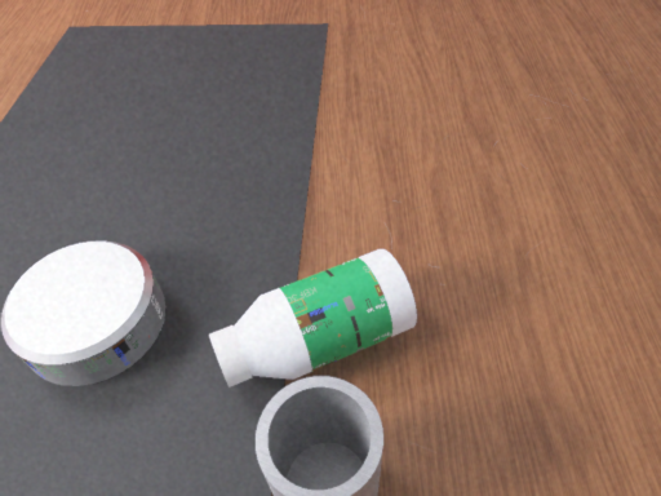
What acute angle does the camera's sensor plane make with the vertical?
approximately 51°
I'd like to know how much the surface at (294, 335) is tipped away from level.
approximately 37°
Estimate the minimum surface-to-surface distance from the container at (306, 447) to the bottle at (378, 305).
approximately 0.027 meters
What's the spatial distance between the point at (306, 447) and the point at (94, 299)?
approximately 0.144 meters
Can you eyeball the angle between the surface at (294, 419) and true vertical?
approximately 0°
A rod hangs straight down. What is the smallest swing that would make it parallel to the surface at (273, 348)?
approximately 40°
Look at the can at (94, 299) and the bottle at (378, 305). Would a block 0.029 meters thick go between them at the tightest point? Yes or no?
yes
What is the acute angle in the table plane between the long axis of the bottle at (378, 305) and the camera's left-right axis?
approximately 24°
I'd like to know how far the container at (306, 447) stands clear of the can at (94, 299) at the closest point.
approximately 0.105 meters
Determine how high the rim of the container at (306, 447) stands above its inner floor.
approximately 0.065 meters
